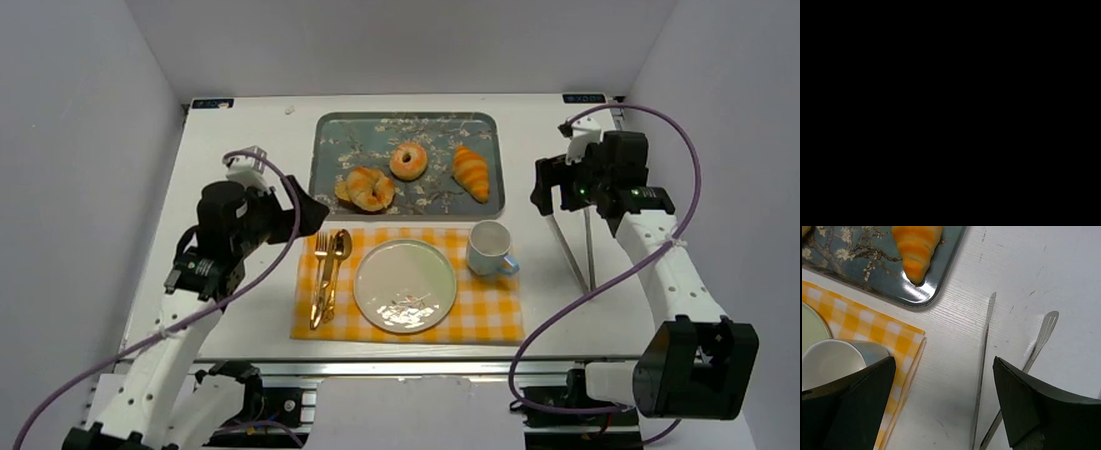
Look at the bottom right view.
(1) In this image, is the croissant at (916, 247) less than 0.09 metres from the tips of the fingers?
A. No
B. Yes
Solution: A
